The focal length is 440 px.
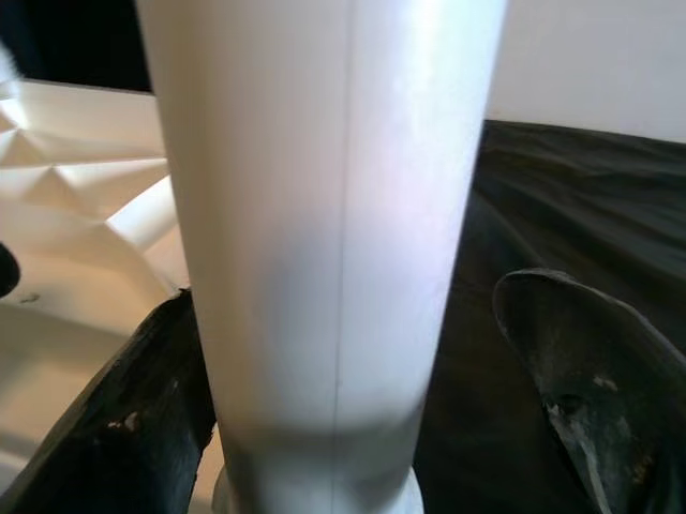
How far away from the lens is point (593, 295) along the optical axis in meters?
0.07

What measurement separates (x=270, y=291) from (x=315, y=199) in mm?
13

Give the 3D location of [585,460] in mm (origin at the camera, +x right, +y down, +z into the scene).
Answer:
(40, 35, 71)

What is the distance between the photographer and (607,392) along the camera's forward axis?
65 millimetres

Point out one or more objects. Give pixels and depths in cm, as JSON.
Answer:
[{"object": "leg", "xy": [322, 213], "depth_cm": 4.8}]

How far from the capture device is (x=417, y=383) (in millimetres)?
65

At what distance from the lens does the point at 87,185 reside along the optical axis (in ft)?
0.97

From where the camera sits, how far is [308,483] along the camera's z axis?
0.07 metres

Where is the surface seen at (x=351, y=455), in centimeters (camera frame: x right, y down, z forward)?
(0.1, 3.0, 6.4)

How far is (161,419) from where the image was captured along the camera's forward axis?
0.06 m

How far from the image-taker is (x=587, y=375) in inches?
2.73

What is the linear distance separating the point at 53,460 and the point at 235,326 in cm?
2.9

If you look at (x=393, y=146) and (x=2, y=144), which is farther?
(x=2, y=144)

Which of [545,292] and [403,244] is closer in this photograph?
[403,244]

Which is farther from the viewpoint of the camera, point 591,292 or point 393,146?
point 591,292

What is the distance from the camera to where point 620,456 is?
62mm

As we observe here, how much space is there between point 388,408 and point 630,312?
0.04 meters

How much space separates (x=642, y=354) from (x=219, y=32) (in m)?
0.07
